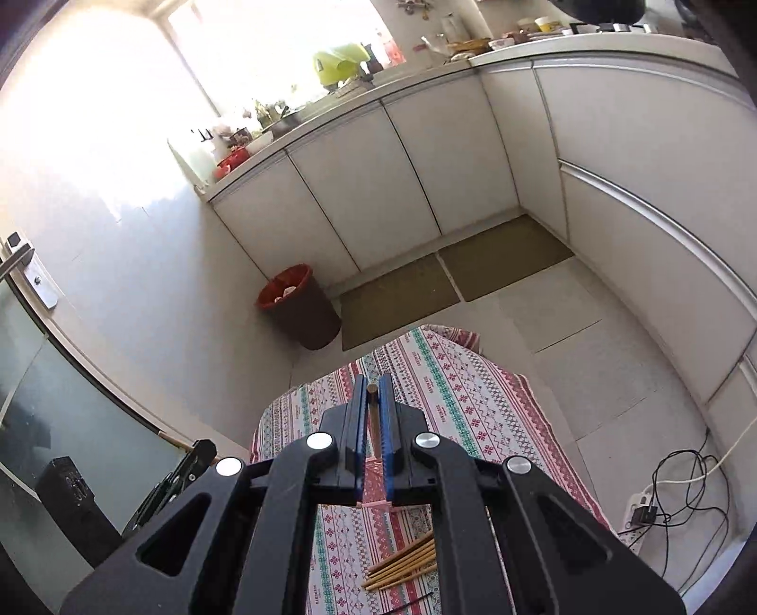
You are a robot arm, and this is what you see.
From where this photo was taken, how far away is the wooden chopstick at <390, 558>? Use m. 0.34m.
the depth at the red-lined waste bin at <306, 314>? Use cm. 112cm.
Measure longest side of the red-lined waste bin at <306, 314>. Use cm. 37cm.
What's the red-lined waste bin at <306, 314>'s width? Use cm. 23cm.
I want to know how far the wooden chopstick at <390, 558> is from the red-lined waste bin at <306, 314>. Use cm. 92cm.
